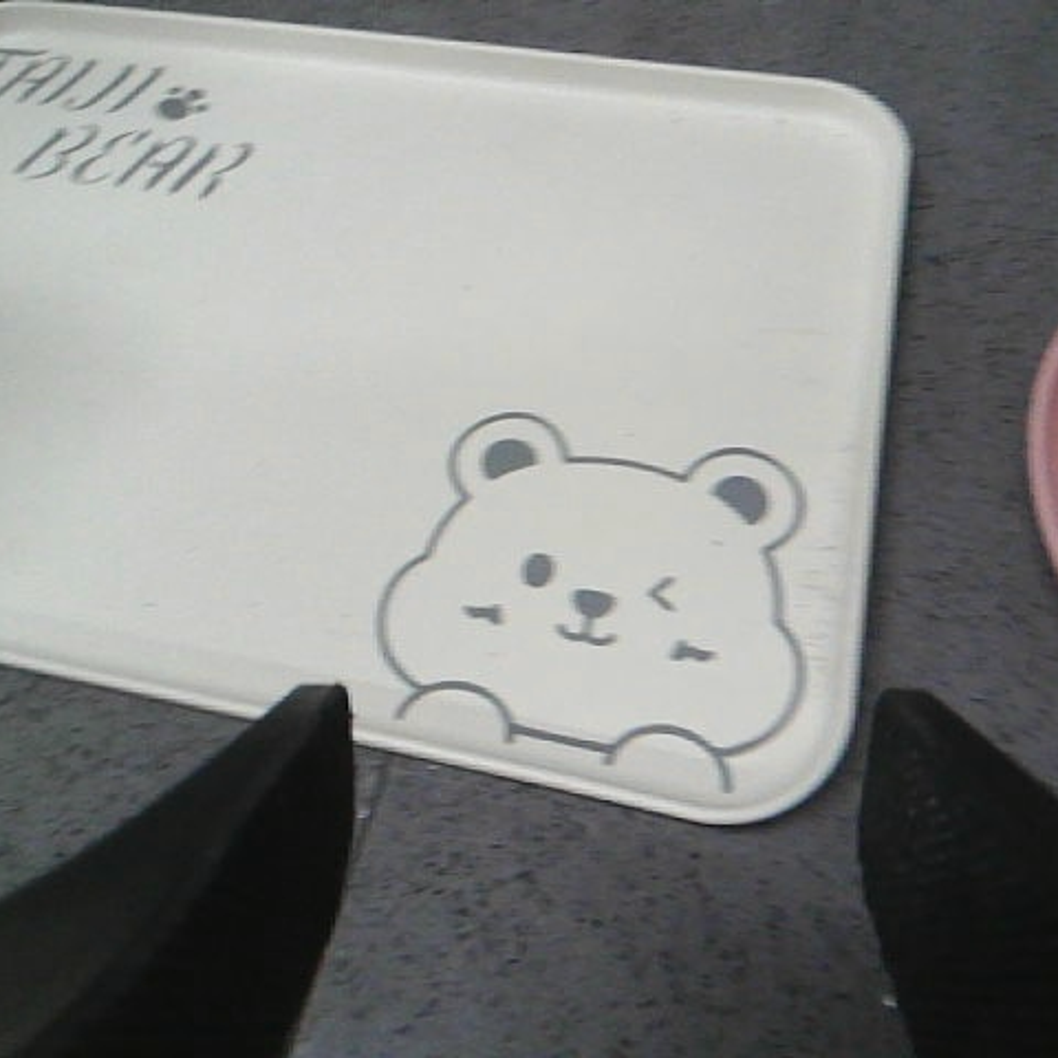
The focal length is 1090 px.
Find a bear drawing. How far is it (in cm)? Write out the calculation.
Location: (600, 596)
Edge pixels: (421, 554), (788, 629)
Size in the image = √((788 - 421)² + (629 - 554)²) = 375 px
Physical size ≈ 10.4 cm
Depth = focal length × physical size / size in the image = 1090 × 10.4 / 375 = 30.2 cm
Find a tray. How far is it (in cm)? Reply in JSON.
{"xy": [433, 375], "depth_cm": 34.2}
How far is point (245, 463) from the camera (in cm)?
32.8
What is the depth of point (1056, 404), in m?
0.30
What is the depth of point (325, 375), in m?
0.34
